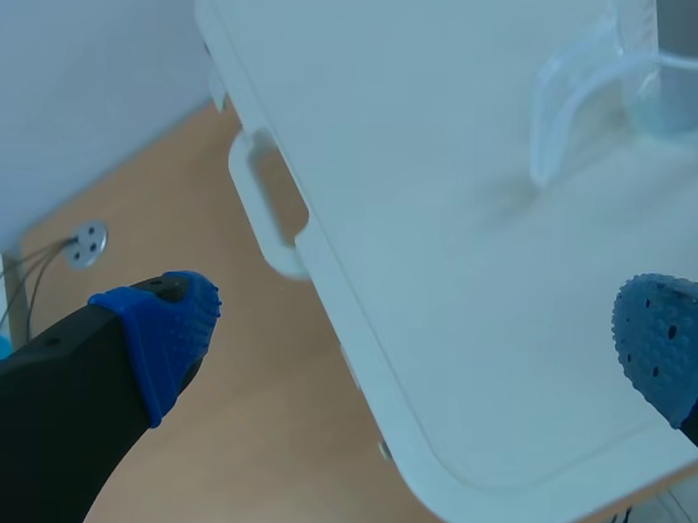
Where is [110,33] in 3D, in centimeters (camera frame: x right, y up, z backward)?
(-30.0, 28.7, -64.8)

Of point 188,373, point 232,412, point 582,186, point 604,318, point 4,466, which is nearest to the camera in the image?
point 4,466

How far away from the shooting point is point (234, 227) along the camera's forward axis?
66.7cm

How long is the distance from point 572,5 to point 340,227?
0.217 meters

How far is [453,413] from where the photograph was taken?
262 millimetres

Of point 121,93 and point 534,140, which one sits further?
point 121,93

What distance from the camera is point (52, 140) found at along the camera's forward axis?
0.730 m

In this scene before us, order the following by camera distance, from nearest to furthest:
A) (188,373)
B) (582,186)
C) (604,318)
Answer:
(188,373)
(604,318)
(582,186)

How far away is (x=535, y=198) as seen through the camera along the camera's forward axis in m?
0.293

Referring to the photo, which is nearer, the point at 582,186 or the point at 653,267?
the point at 653,267

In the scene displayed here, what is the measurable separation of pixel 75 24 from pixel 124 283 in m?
0.329

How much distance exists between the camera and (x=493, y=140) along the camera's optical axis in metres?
0.318

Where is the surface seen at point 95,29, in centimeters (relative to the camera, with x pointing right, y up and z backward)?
(-31.3, 28.6, -63.6)

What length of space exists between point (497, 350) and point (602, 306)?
59 mm

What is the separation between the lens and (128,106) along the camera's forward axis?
0.735m

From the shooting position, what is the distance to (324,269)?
325 mm

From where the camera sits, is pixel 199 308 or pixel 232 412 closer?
pixel 199 308

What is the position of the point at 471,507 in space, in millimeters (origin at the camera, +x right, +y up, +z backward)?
(61, -122, -242)

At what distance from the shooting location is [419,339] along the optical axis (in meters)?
0.285

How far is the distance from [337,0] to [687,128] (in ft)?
0.941

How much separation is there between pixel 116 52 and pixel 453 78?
51.4 centimetres

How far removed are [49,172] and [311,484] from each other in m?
0.603

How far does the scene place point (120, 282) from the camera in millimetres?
710
